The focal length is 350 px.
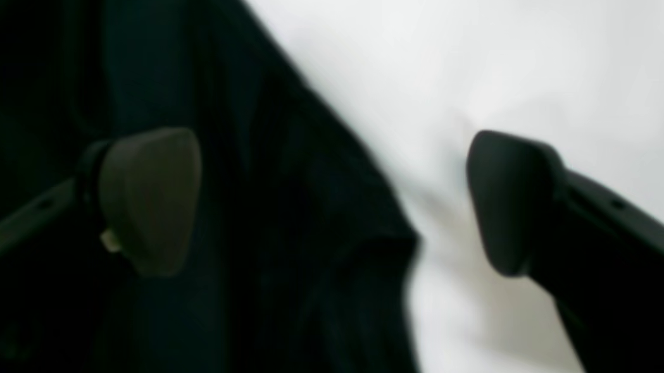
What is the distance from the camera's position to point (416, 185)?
11.9 cm

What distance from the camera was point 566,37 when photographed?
10.4 cm

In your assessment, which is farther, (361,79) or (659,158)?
(361,79)

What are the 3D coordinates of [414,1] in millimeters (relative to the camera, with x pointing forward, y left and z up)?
(123, -30, 67)

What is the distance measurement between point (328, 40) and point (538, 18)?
0.073 metres

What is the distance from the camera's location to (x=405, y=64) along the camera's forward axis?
0.123 meters

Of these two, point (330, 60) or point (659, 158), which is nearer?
point (659, 158)

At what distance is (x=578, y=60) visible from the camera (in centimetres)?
10.2

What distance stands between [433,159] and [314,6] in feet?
0.263

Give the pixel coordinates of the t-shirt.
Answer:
(209, 102)

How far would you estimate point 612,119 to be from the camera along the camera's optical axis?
0.322ft

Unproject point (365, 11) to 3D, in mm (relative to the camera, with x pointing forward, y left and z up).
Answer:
(130, -13, 67)

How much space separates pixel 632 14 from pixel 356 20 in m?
0.086

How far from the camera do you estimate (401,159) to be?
0.121 m

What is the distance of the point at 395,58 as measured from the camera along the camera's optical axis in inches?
4.88

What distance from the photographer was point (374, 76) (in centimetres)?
12.7
